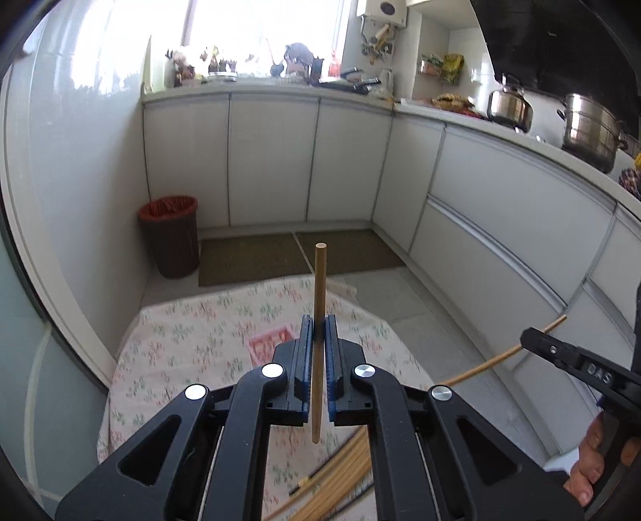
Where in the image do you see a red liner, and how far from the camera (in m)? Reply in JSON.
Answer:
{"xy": [170, 208], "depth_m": 0.932}

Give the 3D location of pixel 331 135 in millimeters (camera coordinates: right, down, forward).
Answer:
(50, -607, 1069)

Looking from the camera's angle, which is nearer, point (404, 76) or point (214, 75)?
point (214, 75)

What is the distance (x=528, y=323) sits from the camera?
556mm

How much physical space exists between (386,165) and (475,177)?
0.58 metres

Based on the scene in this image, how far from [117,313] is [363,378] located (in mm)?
842

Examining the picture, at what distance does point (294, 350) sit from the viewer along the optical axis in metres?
0.10

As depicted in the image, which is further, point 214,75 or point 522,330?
point 214,75

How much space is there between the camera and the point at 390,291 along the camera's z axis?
3.457 feet

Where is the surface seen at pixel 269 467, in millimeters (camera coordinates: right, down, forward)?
(-76, 302, 266)

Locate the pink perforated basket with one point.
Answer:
(269,347)

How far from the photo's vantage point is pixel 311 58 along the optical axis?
1093 millimetres

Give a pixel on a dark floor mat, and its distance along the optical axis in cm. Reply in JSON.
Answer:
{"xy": [257, 257], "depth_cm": 114.2}

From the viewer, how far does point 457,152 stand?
76.8 cm

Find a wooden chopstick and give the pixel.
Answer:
[319,289]

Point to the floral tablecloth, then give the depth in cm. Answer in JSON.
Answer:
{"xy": [180, 341], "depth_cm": 42.6}

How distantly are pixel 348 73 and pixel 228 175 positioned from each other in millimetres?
885

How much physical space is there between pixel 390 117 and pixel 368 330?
1093 millimetres

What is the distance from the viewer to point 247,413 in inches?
2.28

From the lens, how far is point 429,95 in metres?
1.25

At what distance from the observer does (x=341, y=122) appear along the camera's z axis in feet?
3.42

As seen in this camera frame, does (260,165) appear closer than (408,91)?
Yes
